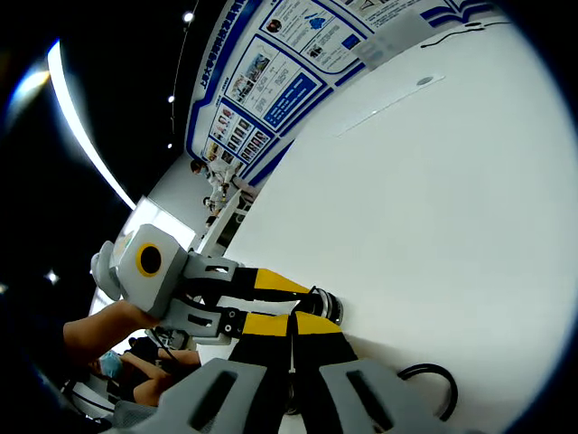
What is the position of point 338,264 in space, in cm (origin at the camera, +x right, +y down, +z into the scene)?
(4.3, 3.9, 17.5)

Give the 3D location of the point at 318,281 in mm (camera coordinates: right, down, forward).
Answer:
(26, 58, 184)

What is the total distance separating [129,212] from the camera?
2982mm

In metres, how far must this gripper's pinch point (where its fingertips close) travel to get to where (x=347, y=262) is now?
0.067

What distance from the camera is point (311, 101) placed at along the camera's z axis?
1979 millimetres

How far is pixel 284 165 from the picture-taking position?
2.264ft

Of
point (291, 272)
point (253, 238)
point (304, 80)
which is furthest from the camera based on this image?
point (304, 80)

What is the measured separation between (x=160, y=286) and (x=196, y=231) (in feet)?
13.366

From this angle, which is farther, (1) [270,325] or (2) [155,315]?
(2) [155,315]

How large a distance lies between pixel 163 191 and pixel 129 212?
3.085 ft

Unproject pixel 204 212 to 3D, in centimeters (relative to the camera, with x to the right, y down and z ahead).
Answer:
(-192.2, -23.8, 384.6)

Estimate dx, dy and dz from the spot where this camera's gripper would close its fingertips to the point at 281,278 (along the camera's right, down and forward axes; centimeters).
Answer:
(-1.3, -1.7, 2.8)

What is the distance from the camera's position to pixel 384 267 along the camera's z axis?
130 mm

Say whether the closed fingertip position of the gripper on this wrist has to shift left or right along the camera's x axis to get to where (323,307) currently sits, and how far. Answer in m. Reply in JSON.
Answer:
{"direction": "right", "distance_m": 0.019}

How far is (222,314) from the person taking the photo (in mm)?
134

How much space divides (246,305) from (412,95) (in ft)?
1.508

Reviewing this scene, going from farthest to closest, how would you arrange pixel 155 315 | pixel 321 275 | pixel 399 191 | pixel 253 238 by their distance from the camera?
1. pixel 253 238
2. pixel 321 275
3. pixel 399 191
4. pixel 155 315

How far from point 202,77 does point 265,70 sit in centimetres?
106.2

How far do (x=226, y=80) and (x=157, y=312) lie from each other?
9.375 feet

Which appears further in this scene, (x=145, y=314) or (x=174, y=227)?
(x=174, y=227)

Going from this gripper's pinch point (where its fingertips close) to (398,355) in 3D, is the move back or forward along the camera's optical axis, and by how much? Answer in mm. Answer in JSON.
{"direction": "back", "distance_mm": 47}

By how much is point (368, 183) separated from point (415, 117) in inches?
5.10

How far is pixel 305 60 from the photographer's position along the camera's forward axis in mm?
1492

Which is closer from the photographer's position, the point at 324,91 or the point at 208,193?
the point at 324,91

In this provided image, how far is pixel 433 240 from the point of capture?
0.105 m

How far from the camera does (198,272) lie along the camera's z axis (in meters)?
0.163

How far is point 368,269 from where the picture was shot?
142mm
